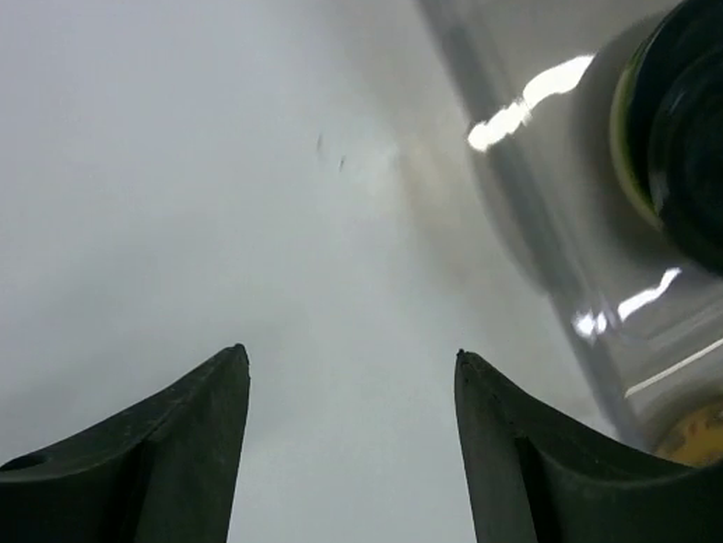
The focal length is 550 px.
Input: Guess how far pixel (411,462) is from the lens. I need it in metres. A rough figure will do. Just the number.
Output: 0.36
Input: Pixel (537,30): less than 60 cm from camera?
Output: Yes.
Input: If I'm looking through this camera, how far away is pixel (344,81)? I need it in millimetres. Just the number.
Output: 337
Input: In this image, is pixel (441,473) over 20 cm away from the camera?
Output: Yes.
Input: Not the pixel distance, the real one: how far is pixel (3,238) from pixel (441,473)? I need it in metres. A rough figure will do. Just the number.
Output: 0.31
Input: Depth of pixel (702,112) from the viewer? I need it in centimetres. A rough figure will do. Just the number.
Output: 32
